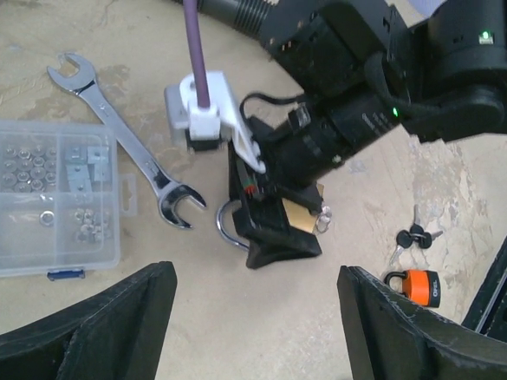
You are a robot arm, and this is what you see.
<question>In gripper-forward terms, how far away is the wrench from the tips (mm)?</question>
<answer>about 280 mm</answer>
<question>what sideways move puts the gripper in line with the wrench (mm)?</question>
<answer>left 199 mm</answer>
